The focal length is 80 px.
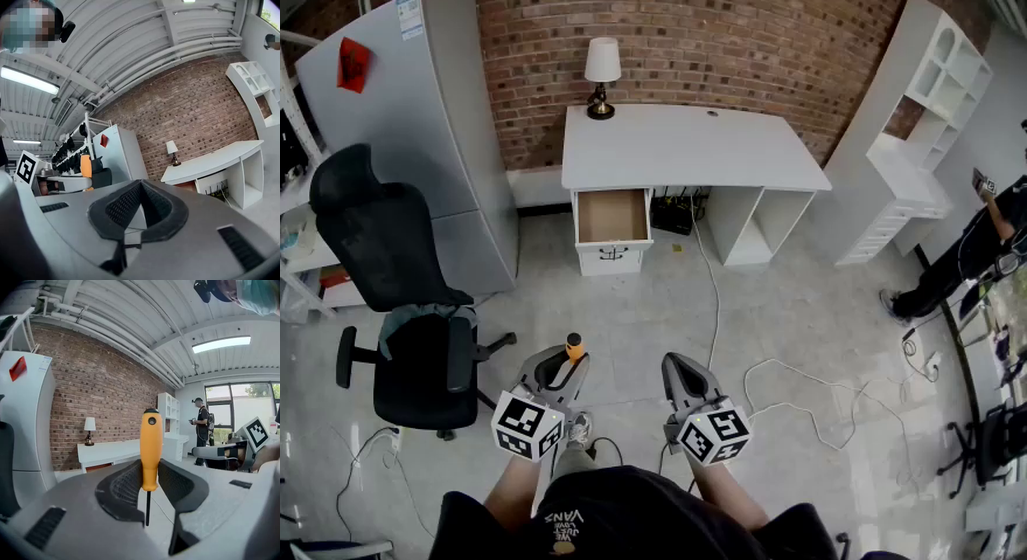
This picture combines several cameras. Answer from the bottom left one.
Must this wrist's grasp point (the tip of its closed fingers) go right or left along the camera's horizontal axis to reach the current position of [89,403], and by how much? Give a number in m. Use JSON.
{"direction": "left", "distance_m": 0.805}

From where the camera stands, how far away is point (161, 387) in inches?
98.62

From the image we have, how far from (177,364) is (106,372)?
2172mm

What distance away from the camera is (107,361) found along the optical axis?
51.90 inches

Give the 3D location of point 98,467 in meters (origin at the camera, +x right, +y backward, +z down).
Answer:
(-0.489, -0.850, 0.547)

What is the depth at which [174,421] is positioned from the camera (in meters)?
2.568

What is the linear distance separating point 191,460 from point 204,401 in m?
2.047

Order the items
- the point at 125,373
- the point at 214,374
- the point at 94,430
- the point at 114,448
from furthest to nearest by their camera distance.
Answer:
the point at 214,374, the point at 125,373, the point at 94,430, the point at 114,448

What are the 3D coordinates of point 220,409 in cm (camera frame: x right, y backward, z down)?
(284.3, -216.3, -35.8)

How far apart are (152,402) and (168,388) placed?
3.728 feet

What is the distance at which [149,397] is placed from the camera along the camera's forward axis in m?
2.116

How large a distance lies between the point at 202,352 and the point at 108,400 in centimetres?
259.2

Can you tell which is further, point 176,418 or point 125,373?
point 176,418

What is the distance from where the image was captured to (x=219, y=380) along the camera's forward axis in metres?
1.944

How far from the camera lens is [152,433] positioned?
9.4cm

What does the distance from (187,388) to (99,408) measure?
3127 mm

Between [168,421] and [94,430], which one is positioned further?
[168,421]

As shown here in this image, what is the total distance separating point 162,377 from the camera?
2.486 metres

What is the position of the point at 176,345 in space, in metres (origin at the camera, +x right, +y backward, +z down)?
(0.863, -1.491, -1.840)

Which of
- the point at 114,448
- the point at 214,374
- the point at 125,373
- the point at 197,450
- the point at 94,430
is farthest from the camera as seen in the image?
the point at 214,374

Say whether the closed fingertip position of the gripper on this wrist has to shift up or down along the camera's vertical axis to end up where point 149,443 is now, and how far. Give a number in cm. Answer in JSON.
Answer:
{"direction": "up", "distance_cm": 2.5}

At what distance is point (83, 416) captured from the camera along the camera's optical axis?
3.712 feet

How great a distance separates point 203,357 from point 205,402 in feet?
5.115

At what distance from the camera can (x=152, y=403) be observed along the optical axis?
2.202 metres

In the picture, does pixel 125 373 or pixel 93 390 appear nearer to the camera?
pixel 93 390

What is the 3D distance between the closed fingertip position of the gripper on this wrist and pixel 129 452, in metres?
0.921

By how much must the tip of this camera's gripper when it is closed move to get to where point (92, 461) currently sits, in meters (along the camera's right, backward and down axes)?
(-0.446, -0.543, 0.314)
